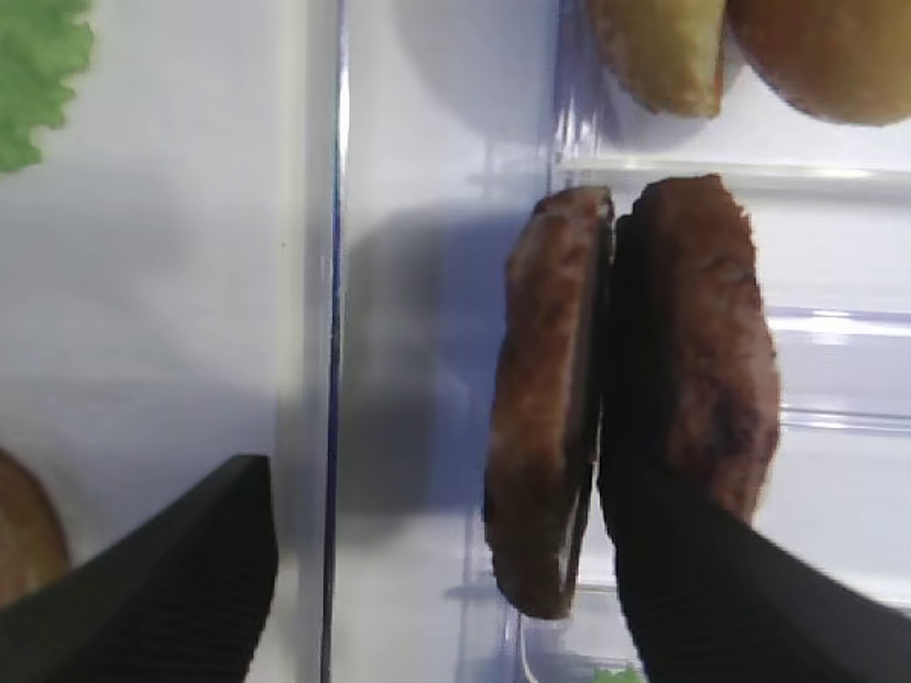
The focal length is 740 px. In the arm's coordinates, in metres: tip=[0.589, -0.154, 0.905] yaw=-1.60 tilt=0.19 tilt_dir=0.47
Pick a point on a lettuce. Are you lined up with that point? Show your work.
Lettuce: at (25, 46)
Where the gripper would land: (477, 363)
Offset right in the picture ≈ -0.120 m
Offset up in the picture ≈ 0.085 m
Picture right, in the arm's axes = (cos(yaw), sin(yaw)) = (cos(-1.60), sin(-1.60)) = (-0.029, -1.000)
Picture up, in the arm's axes = (-sin(yaw), cos(yaw)) = (1.000, -0.029)
Move = offset right × picture right + offset up × picture up = -0.120 × (-0.029, -1.000) + 0.085 × (1.000, -0.029) = (0.088, 0.118) m
Target = tip + move = (0.589, -0.154) + (0.088, 0.118) = (0.677, -0.036) m
Length of the move = √(0.088² + 0.118²) = 0.147 m
Lined up (within 0.02 m)? 0.147 ≥ 0.02, so no
